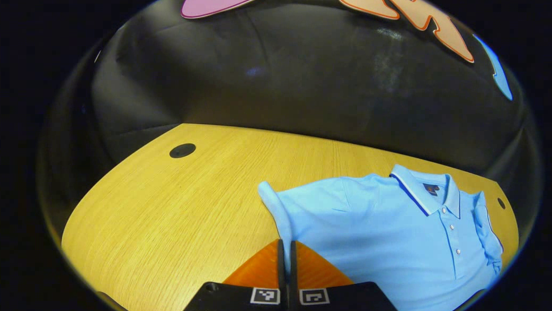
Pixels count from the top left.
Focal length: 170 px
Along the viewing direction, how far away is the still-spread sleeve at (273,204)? 17.0 centimeters
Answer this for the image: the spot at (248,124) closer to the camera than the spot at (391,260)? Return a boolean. false
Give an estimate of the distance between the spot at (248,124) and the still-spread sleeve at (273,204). 24.2 centimeters
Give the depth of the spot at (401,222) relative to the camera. 14.9 centimeters
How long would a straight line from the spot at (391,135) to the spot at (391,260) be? 27.3 centimeters
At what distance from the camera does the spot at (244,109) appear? 34.1 centimeters
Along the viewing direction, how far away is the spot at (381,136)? 29.5 centimeters
